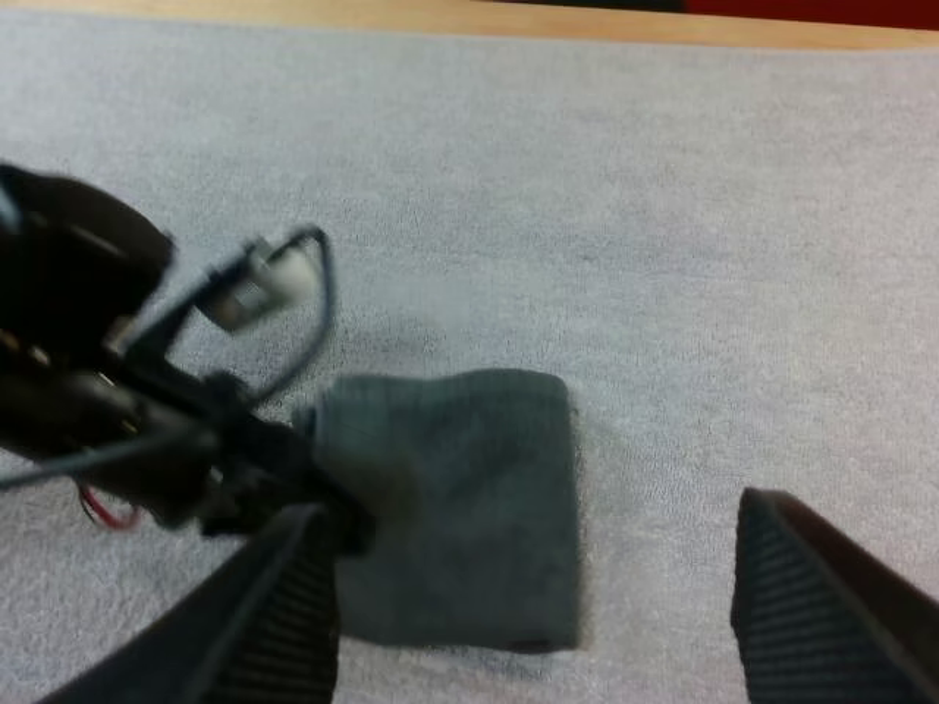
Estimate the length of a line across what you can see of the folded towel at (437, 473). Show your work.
Actual size ≈ 14.9 cm
Opposite edges: (433, 379), (447, 645)
Size in the image = sqrt((447 - 433)^2 + (645 - 379)^2) = 266 px
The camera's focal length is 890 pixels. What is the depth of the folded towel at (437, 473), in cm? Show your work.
Distance = focal length * actual size / size in the image = 890 * 14.9 / 266 = 49.9 cm
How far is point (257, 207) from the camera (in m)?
0.61
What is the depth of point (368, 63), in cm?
66.4
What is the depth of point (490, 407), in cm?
50.0
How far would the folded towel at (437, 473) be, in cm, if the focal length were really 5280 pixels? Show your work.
Distance = focal length * actual size / size in the image = 5280 * 14.9 / 266 = 295.8 cm
